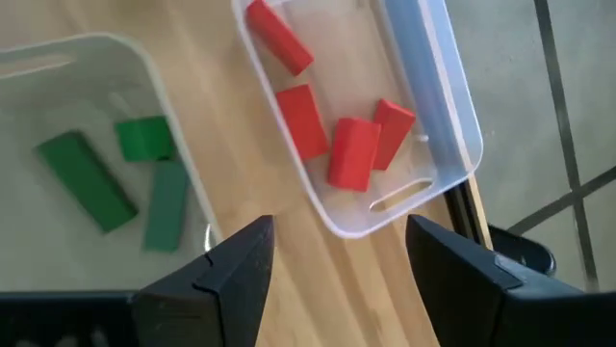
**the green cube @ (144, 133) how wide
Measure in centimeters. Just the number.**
3.8

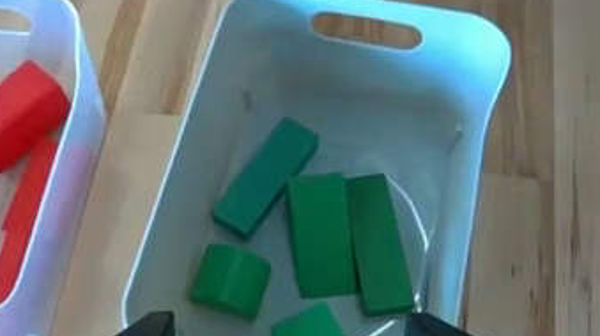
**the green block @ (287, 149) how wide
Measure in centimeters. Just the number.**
2.5

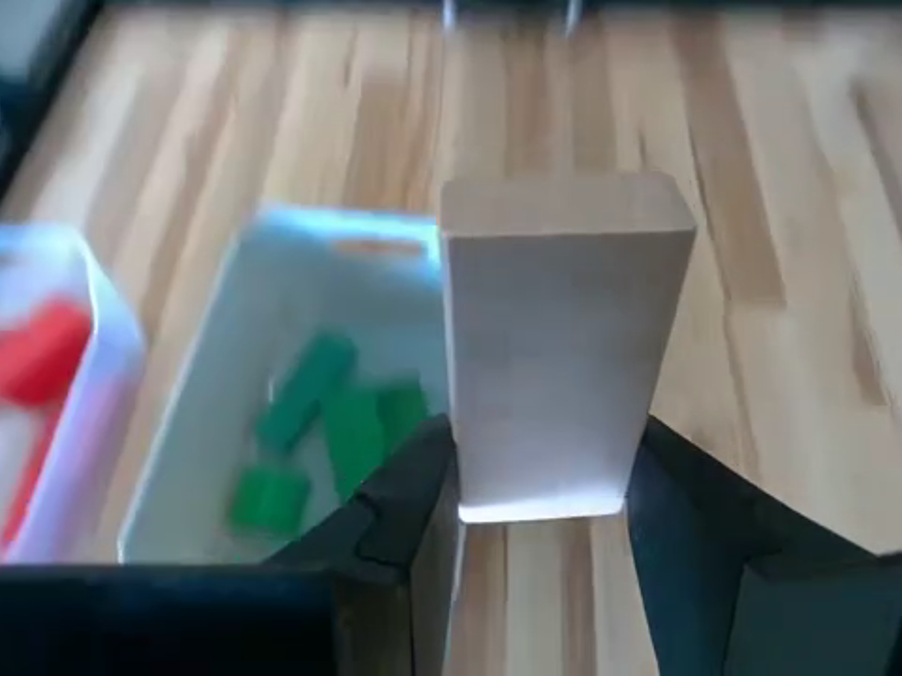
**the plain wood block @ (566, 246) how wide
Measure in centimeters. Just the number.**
2.9

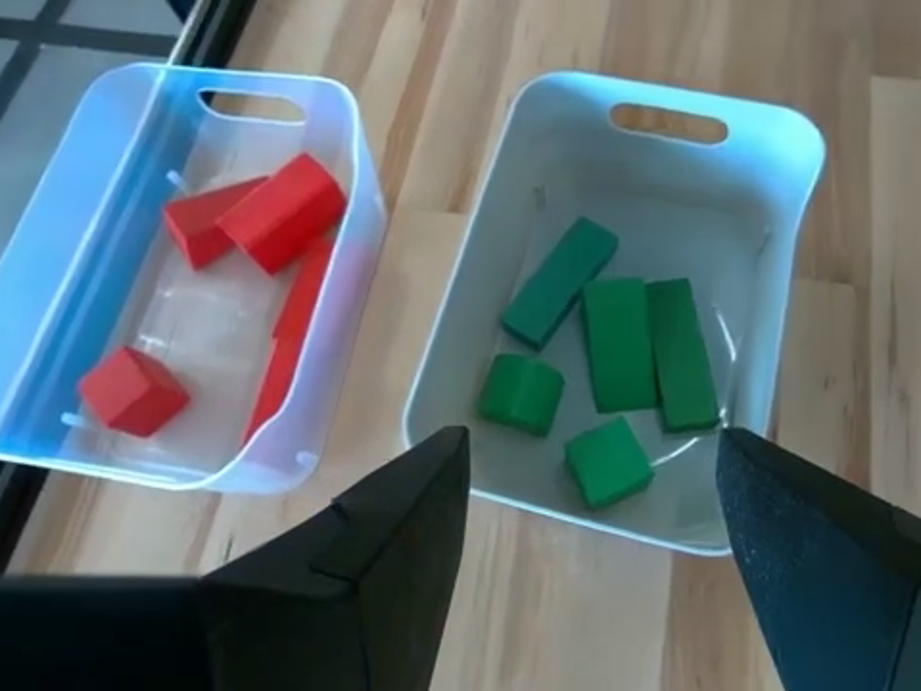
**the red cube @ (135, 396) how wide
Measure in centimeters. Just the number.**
4.1

